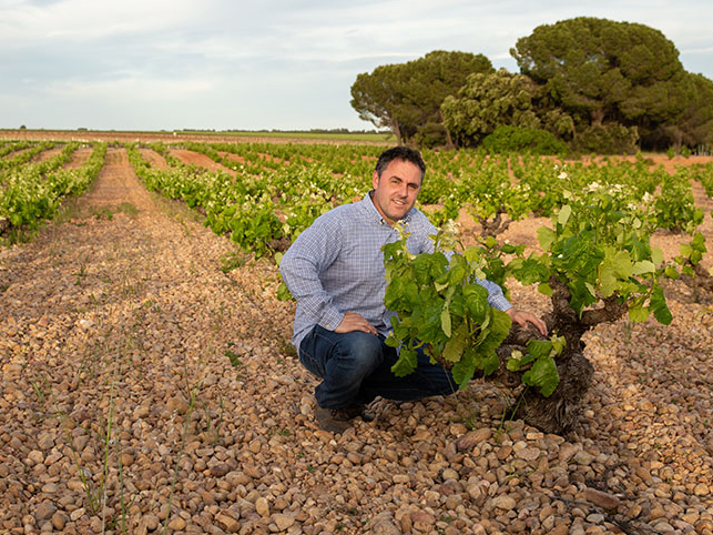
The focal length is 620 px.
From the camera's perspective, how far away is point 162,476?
146 inches

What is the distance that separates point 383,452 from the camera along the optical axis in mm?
4117

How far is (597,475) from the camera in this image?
3779 millimetres

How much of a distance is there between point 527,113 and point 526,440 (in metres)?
45.5

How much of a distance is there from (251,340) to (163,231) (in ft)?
27.7

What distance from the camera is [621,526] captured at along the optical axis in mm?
3214

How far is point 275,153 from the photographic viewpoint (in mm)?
47747

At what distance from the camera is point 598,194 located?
14.2 feet

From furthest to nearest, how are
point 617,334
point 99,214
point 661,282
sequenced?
point 99,214 → point 661,282 → point 617,334

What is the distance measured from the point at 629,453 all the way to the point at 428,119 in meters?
60.8

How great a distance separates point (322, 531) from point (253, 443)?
1.02 meters

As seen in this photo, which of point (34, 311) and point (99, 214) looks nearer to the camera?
point (34, 311)

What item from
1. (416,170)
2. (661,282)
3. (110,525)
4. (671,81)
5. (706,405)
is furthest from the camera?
(671,81)

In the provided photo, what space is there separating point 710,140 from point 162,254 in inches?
2265

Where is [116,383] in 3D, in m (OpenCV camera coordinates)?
(-1.96, 0.95, 5.05)

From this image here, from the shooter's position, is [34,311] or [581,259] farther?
[34,311]

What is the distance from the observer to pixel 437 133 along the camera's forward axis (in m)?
60.6

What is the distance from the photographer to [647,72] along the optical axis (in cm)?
4437

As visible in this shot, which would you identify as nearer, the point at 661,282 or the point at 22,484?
the point at 22,484

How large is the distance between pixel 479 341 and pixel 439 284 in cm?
43

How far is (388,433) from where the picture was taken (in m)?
4.40

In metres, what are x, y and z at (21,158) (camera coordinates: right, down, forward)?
(-21.97, -7.17, 40.59)

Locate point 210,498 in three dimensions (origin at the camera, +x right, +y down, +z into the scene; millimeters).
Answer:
(-830, 1310, 3511)
